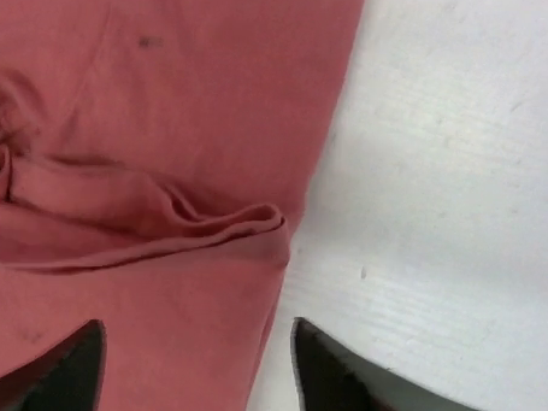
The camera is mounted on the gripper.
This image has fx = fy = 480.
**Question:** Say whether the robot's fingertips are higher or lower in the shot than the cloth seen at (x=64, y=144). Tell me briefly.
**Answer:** In the shot, the robot's fingertips appear lower than the cloth seen at (x=64, y=144).

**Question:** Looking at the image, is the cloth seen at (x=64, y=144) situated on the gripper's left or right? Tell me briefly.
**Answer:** Hmm, left.

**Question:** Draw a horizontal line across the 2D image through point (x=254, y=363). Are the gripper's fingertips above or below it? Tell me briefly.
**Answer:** In the 2D image, the gripper's fingertips are above point (x=254, y=363).

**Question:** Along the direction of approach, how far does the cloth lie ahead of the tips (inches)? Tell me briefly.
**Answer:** Approx. 3.7 in.

